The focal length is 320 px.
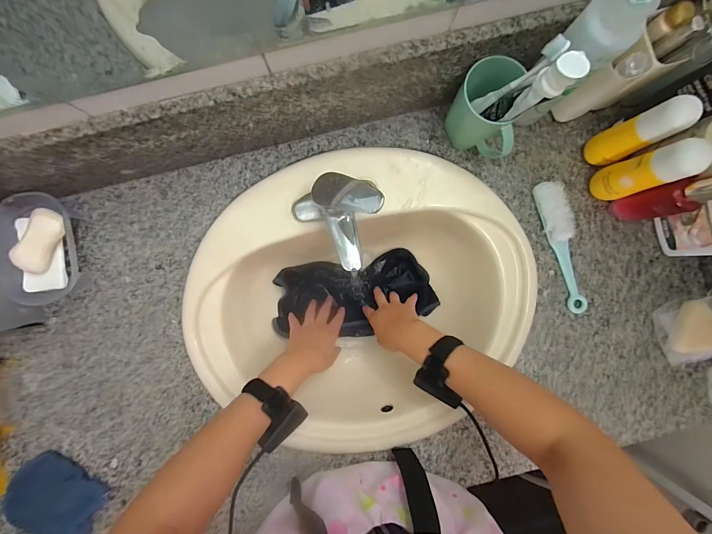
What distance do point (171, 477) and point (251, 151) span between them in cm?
42.9

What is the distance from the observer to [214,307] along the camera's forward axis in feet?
1.618

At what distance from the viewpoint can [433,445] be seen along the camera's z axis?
19.90 inches

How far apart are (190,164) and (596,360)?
2.299ft

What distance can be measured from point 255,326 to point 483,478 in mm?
437

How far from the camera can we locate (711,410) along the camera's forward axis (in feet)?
1.661

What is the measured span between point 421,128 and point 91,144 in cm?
43.9

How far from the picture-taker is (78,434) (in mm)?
495

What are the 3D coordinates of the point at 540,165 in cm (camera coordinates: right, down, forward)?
(29.0, -15.9, 51.0)

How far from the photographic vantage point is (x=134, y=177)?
488 mm

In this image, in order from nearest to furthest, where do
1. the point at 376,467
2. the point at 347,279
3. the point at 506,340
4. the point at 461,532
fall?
the point at 461,532 → the point at 376,467 → the point at 506,340 → the point at 347,279

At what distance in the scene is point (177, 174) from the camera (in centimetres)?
50.4

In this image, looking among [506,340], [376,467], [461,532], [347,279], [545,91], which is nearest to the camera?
[545,91]

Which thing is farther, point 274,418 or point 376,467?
point 376,467

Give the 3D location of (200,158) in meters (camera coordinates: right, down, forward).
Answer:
(-0.234, -0.163, 0.490)

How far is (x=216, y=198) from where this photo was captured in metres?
0.506

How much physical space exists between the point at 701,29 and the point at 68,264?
33.08 inches

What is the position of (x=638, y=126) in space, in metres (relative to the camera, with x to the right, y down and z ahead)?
(0.356, -0.177, 0.408)

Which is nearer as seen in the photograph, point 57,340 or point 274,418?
point 274,418

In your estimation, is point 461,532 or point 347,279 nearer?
point 461,532

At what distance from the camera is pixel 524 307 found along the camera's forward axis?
499 mm

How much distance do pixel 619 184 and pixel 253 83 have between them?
495 mm

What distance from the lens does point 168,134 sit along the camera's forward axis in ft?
1.315
